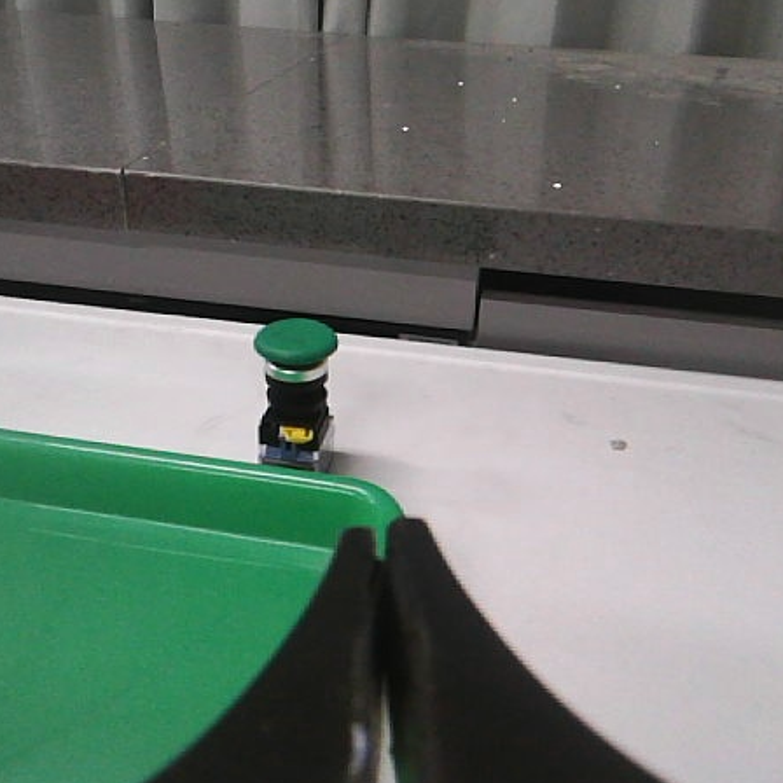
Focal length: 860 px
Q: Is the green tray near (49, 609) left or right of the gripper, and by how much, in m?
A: 0.133 left
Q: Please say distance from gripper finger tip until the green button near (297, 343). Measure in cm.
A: 27.8
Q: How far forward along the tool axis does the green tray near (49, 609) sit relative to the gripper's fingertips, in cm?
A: 18.7
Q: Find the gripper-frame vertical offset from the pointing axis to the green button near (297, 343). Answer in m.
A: 0.061 down
